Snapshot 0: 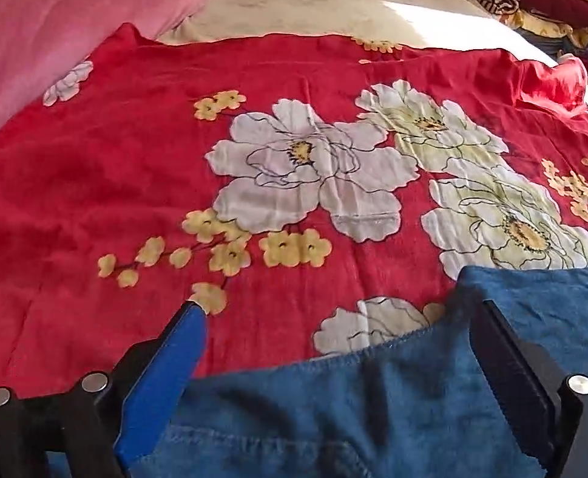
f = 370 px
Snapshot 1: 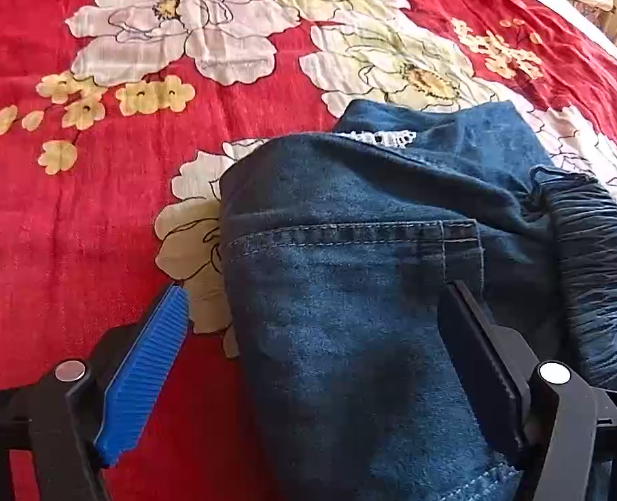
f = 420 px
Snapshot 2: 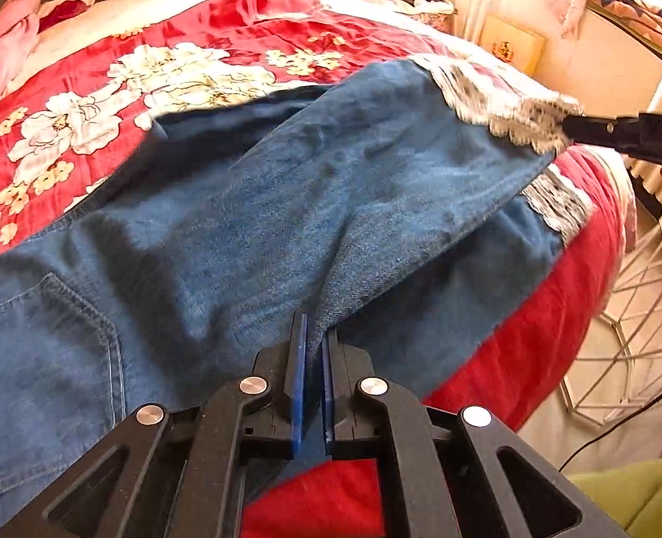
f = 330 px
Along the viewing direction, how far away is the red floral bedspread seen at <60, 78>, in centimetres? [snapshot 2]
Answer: 26.4 centimeters.
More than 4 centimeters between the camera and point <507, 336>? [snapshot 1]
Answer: Yes.
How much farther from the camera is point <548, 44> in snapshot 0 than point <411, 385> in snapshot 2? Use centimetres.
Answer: 109.4 centimeters.
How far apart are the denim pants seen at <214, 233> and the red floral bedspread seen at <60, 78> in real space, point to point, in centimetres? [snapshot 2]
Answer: 38.5 centimeters.
